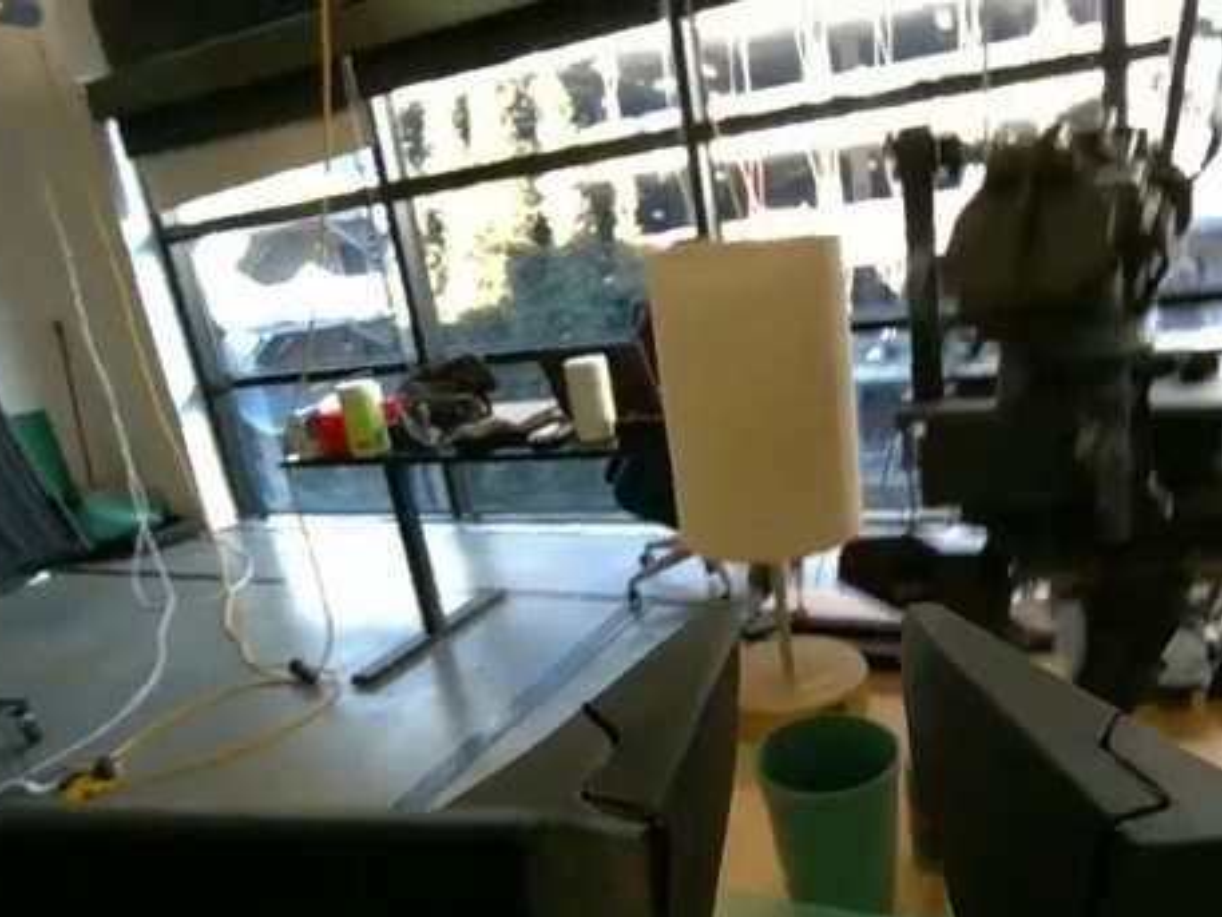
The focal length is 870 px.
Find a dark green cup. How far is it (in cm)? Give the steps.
Position in the image: (827, 765)
Edge pixels: (827, 715), (827, 904)
Apparent size = 904 - 715 = 189 px
Real size ≈ 10.7 cm
Depth = focal length × real size / apparent size = 870 × 10.7 / 189 = 49.3 cm
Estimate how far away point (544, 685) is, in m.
2.746
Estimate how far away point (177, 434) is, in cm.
461.3
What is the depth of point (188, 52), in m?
3.956
